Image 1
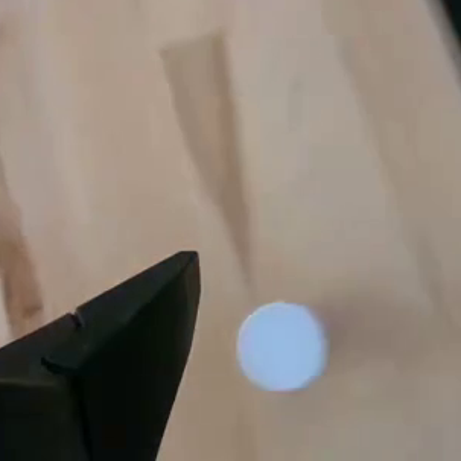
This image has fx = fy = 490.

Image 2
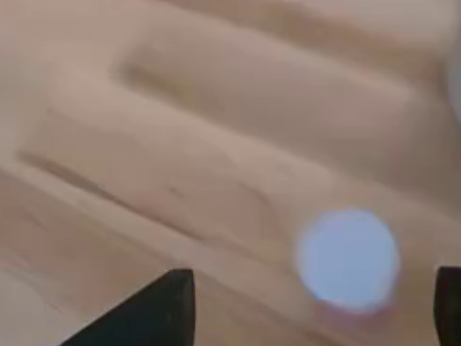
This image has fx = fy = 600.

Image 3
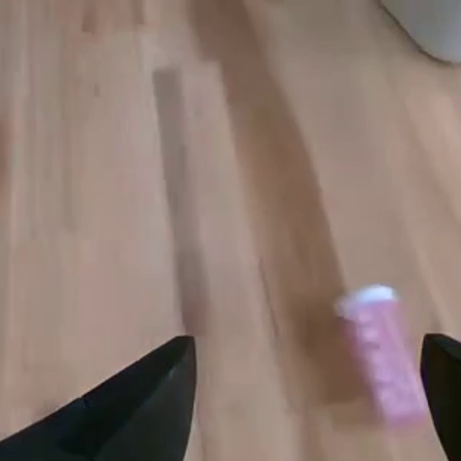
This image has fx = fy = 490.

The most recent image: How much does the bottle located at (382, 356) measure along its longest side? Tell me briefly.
About 68 millimetres.
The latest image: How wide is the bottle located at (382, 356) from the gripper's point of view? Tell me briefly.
26 millimetres or so.
